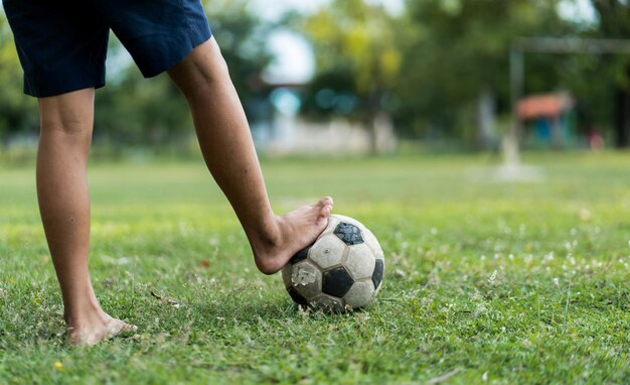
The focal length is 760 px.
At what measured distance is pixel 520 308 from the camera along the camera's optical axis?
3096mm

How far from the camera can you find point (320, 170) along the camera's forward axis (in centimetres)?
2467

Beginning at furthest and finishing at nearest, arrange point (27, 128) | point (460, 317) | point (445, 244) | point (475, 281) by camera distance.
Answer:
point (27, 128), point (445, 244), point (475, 281), point (460, 317)

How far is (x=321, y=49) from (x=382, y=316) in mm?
53095

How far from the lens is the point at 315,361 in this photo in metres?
2.27

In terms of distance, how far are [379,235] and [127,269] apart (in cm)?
205

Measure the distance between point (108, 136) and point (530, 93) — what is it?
28422mm

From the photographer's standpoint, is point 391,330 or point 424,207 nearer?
point 391,330

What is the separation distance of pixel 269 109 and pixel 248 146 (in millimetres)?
60698

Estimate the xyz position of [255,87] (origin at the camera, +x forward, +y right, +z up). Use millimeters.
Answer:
(54906, -4336, 7615)

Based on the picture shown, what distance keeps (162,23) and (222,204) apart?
25.1ft

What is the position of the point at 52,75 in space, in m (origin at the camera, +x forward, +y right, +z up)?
(2.51, -0.87, 0.39)

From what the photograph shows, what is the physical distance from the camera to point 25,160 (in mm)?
34031

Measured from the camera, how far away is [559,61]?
4103cm

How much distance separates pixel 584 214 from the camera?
704cm

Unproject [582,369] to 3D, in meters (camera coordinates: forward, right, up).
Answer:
(2.27, 0.80, -0.53)

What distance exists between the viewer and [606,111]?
2090 inches

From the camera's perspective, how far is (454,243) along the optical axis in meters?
5.25

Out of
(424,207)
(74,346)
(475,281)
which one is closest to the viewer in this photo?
(74,346)

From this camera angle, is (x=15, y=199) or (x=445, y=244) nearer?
(x=445, y=244)

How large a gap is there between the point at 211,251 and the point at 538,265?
2.09 metres

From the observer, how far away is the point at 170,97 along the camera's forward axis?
5088cm

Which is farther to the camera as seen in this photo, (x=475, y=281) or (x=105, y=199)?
(x=105, y=199)
